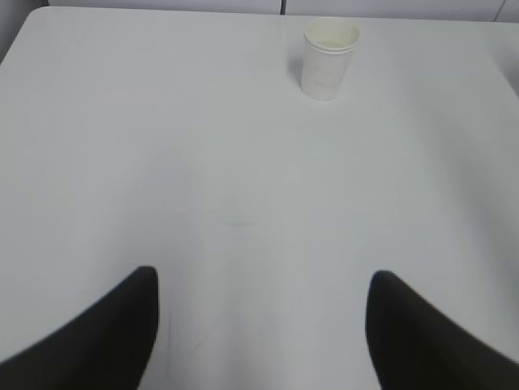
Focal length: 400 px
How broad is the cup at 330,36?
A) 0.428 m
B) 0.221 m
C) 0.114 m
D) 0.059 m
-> D
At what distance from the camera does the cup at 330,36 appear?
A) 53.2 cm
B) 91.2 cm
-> A
